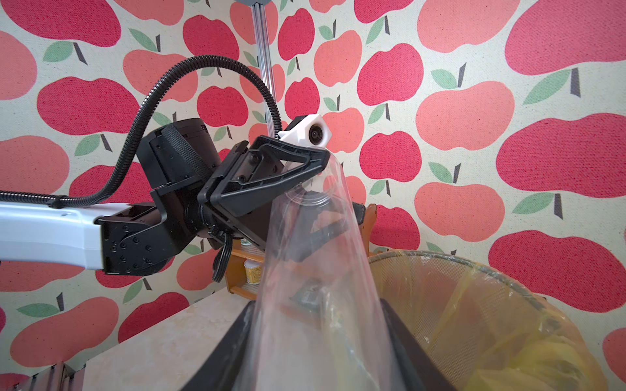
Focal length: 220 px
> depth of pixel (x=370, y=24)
approx. 24.1 in
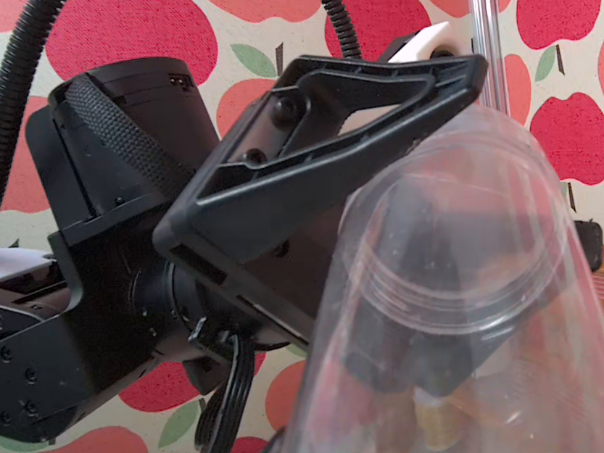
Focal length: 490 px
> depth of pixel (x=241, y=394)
approx. 7.6 in
